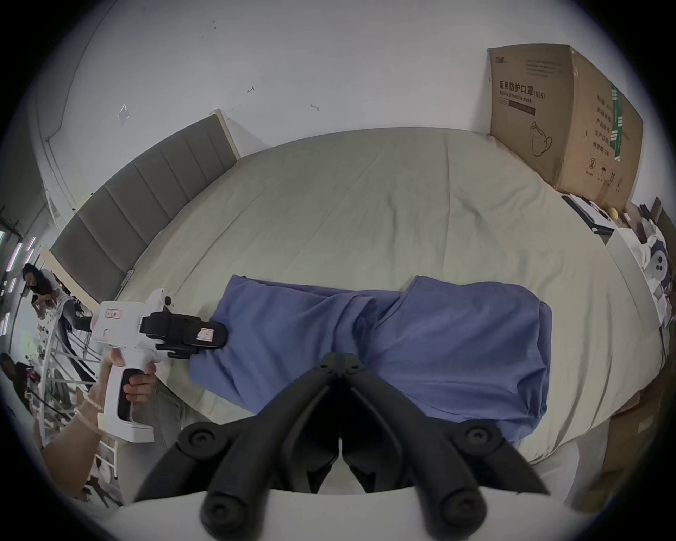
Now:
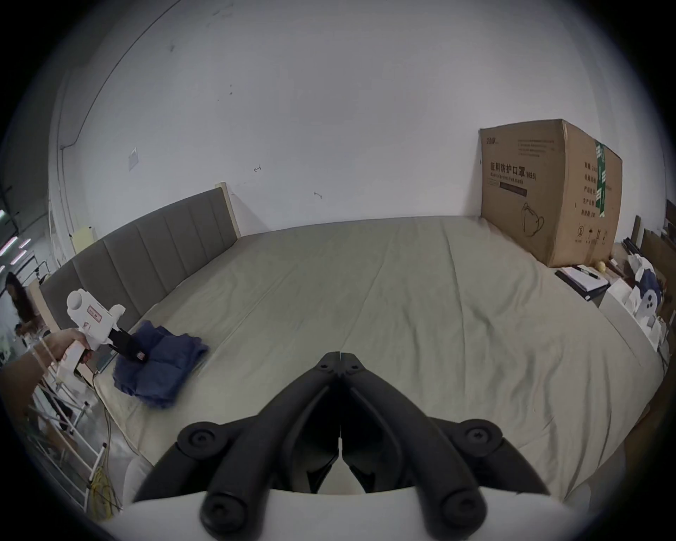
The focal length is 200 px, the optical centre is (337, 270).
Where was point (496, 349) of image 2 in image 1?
[484, 238]
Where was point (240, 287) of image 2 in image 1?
[235, 195]
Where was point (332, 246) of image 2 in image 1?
[327, 151]
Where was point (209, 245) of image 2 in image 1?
[208, 169]
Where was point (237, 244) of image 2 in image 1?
[236, 165]
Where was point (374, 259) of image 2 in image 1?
[366, 157]
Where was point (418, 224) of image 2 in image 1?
[419, 132]
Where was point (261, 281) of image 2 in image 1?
[255, 187]
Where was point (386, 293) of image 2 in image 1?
[372, 183]
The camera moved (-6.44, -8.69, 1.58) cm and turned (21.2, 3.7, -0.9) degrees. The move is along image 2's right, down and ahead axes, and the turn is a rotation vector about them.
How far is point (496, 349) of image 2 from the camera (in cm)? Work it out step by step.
In image 1: (484, 238)
Lens distortion: too large to triangulate
Estimated depth ≈ 27.0 cm
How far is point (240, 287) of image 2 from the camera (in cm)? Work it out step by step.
In image 1: (235, 195)
Lens distortion: too large to triangulate
Estimated depth ≈ 61.0 cm
